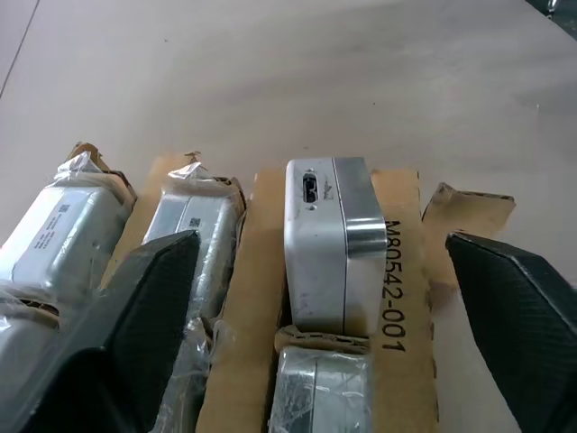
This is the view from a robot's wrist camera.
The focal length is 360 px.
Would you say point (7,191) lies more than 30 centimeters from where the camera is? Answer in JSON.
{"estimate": false}
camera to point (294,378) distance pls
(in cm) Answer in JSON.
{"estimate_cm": 8.4}
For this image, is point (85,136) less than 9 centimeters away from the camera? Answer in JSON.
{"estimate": false}
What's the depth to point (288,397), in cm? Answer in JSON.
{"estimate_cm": 8.2}
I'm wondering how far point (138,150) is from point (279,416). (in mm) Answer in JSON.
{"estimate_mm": 161}
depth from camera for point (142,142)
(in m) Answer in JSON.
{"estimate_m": 0.196}
